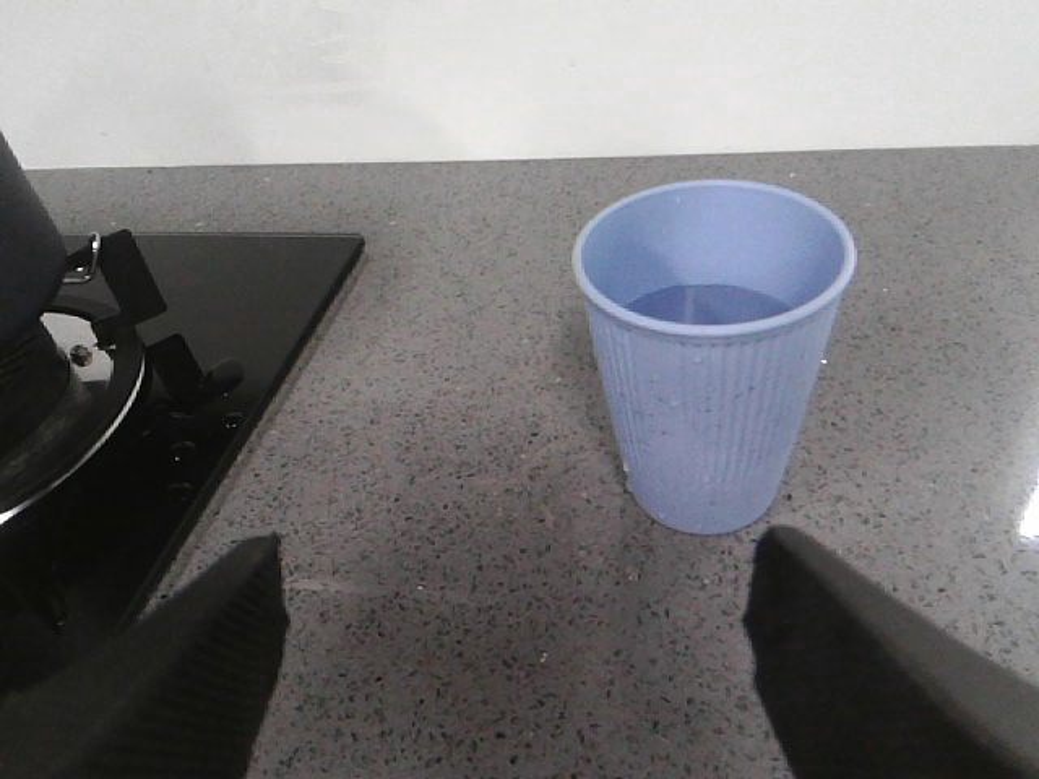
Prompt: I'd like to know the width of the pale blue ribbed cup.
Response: 7.2 centimeters

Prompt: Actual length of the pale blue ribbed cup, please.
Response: 11.6 centimeters

